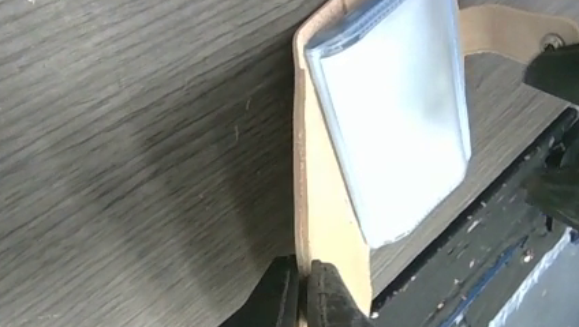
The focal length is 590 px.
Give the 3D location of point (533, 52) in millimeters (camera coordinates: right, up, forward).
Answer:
(91, 41, 219)

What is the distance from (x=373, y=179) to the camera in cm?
21.5

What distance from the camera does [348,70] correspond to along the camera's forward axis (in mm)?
192

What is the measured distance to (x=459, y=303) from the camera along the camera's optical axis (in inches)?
13.52

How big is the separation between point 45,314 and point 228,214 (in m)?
0.060

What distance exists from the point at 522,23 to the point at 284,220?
11.7cm

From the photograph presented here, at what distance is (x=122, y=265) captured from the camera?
0.161 m

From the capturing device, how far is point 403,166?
223 mm

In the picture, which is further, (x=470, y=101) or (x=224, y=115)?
(x=470, y=101)

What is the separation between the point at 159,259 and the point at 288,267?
0.055 m

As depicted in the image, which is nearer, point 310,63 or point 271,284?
point 271,284

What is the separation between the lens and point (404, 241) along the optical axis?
0.897 ft

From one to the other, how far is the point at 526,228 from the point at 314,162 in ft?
0.822

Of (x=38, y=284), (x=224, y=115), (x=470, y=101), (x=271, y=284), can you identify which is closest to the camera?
(x=271, y=284)

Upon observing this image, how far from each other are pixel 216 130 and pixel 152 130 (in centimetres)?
2.2

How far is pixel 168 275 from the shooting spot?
6.87 inches

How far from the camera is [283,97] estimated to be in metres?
0.187

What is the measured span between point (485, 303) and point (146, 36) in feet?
0.982

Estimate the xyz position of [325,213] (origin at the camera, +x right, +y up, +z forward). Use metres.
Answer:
(0.012, -0.016, 0.189)

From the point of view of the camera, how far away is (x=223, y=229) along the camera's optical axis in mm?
185

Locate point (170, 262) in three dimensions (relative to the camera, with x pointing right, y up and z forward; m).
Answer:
(-0.035, -0.029, 0.173)

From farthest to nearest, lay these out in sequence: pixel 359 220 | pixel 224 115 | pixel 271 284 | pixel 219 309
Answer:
pixel 359 220, pixel 219 309, pixel 224 115, pixel 271 284

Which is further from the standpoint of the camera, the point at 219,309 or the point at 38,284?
the point at 219,309
